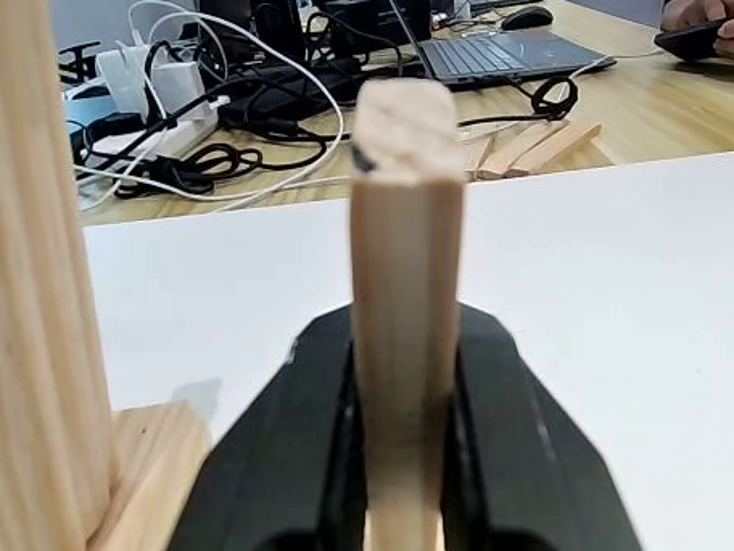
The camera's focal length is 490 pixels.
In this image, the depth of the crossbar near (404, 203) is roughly 0.055 meters.
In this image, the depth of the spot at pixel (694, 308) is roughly 0.224 meters.
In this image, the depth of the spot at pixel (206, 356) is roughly 0.253 meters.
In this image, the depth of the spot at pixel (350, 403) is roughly 0.066 meters.
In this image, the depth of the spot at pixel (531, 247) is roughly 0.291 meters.
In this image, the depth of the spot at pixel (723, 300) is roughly 0.226 meters.
